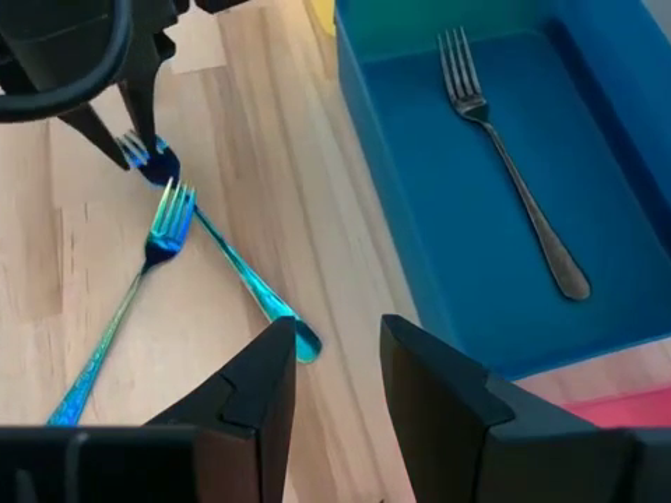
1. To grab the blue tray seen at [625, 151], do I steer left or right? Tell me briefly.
Confirmed: right.
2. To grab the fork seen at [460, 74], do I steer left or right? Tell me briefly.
Confirmed: right.
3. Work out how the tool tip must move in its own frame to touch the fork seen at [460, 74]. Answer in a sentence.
It's 4.2 in to the right, 2.5 in up and 10.3 in forward in the gripper's frame.
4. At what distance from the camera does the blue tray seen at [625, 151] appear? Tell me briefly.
Roughly 11.9 in from the viewpoint.
